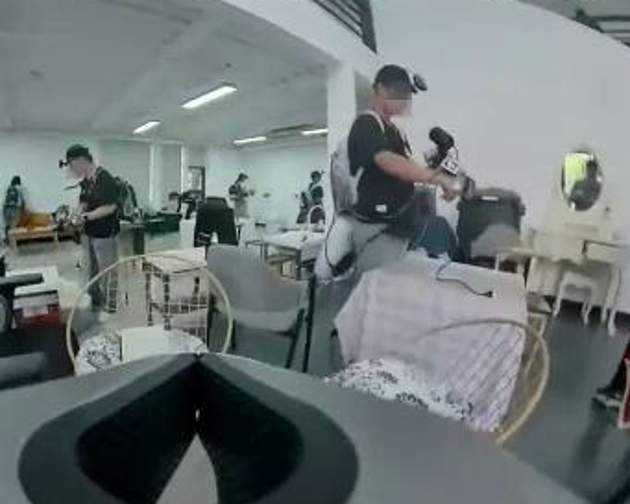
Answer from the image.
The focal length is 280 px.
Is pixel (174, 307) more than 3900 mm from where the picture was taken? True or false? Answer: false
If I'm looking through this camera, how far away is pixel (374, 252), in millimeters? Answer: Close to 1498 mm.
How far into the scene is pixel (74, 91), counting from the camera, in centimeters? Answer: About 264.9 cm from the camera.
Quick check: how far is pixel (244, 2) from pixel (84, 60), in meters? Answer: I'd say 2.183 m.
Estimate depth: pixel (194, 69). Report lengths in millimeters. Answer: I'd say 2897 mm.
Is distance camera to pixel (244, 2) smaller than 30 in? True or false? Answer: false
